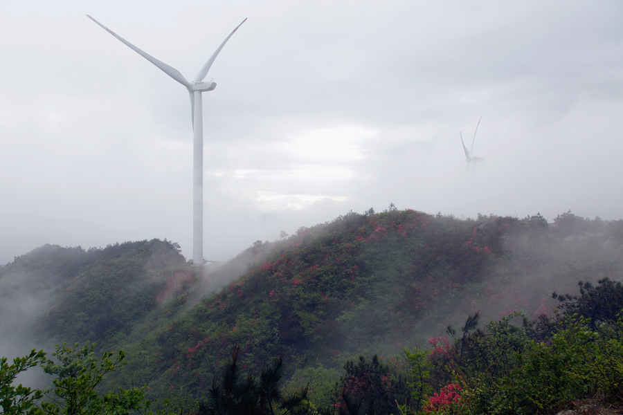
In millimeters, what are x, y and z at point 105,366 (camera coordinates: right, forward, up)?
(-2904, 4543, -2250)

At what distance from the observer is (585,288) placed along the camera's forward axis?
1166 cm

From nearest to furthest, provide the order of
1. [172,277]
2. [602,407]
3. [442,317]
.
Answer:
1. [602,407]
2. [442,317]
3. [172,277]

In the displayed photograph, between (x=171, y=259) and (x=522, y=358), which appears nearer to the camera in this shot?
(x=522, y=358)

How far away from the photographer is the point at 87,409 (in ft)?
14.8

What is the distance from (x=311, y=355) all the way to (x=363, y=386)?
22.4 ft

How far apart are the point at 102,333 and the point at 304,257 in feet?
59.4

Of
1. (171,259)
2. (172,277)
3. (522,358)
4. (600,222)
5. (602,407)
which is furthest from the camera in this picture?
(171,259)

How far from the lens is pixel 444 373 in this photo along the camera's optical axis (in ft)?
33.1

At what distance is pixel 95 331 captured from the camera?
86.4 ft

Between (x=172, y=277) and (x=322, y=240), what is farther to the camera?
(x=172, y=277)

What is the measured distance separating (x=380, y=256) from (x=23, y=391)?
19.6m

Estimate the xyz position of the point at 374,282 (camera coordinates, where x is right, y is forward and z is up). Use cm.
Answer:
(389, 2003, -467)

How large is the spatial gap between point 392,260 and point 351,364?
1145cm

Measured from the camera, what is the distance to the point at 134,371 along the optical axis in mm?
17812

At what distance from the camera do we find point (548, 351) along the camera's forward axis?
540 cm

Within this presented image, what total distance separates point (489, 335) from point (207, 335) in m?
14.8

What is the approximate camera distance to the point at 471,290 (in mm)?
17438

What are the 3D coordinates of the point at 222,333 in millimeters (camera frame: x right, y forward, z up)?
(-5025, 18203, -7098)

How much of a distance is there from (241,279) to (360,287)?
8716mm

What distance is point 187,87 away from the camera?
28.0 metres

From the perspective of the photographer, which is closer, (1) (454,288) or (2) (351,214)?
(1) (454,288)

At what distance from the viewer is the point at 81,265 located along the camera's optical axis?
3594cm
